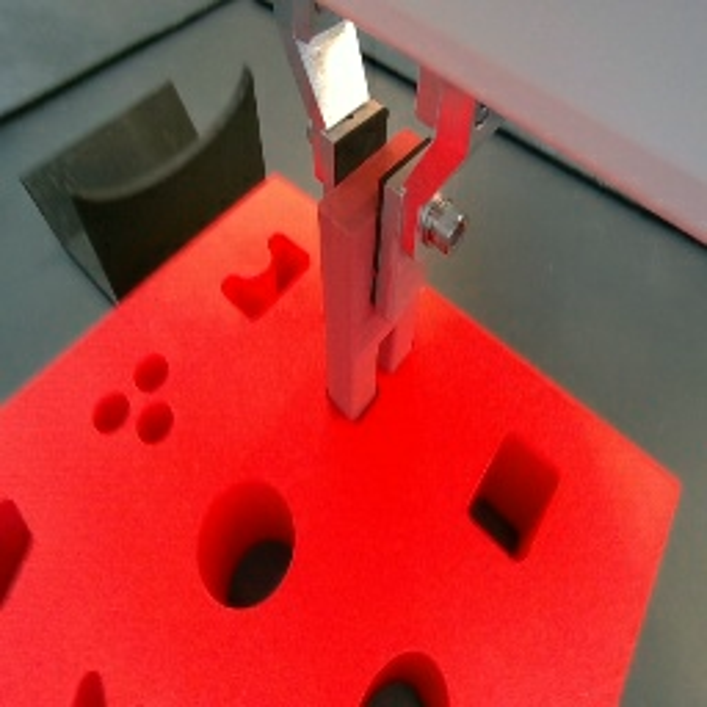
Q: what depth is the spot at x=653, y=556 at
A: 16.0 cm.
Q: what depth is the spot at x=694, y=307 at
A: 27.3 cm.
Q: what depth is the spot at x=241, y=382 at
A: 18.5 cm.
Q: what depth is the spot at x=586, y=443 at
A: 17.4 cm.
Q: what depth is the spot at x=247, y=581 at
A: 18.9 cm.
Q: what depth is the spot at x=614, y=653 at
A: 14.4 cm.
